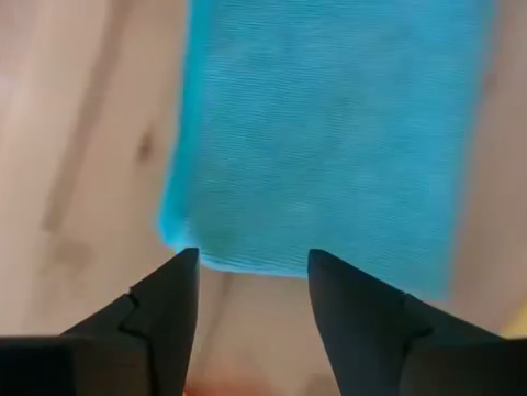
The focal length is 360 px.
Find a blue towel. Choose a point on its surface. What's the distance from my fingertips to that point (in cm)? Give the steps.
Where the fingertips would meet: at (254, 263), depth ~ 11.0 cm
Blue towel: at (332, 92), depth ~ 17.9 cm
Forward = object depth - fingertip depth = 17.9 - 11.0 = 6.9 cm
Right of the fingertips ~ 4.6 cm
Down from the fingertips ~ -7.4 cm
Distance = sqrt(forward**2 + right**2 + down**2) = sqrt(6.9**2 + 4.6**2 + (-7.4)**2) = 11.1 cm
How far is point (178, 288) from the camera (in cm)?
7.7
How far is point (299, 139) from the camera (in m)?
0.181
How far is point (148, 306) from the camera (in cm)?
6.8
